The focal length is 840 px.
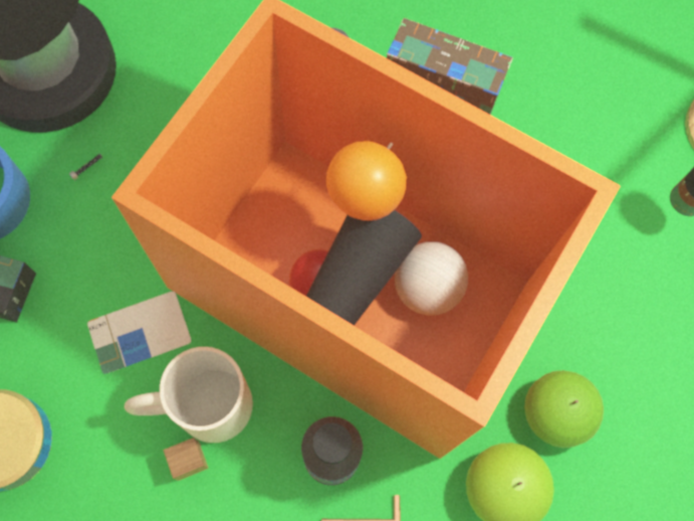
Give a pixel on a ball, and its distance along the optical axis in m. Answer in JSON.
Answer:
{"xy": [432, 279], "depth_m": 0.736}

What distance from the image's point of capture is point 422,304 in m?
0.747

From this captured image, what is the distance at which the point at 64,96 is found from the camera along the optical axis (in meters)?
0.822

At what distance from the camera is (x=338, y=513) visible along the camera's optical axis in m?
0.736

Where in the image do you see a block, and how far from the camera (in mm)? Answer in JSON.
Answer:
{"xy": [186, 459], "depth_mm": 718}

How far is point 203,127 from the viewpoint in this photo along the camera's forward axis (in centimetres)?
63.9

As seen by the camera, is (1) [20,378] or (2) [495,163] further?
(1) [20,378]

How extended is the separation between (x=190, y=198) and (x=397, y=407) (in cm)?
24.0

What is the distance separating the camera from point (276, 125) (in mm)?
794

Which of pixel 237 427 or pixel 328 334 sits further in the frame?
pixel 237 427

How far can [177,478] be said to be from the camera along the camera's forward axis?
2.372 ft

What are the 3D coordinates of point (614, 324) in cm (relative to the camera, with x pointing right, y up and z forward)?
(25.2, -6.0, 79.8)

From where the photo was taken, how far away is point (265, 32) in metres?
0.650

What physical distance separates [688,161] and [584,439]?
31.9 cm

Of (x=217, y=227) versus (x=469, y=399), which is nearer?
(x=469, y=399)

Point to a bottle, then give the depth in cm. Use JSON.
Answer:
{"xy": [331, 450], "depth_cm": 64.6}

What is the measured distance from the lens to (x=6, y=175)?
2.556 feet

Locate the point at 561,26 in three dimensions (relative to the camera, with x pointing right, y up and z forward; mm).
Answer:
(229, 249, 901)

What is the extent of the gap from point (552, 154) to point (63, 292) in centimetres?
46.9

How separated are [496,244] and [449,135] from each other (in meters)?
0.160
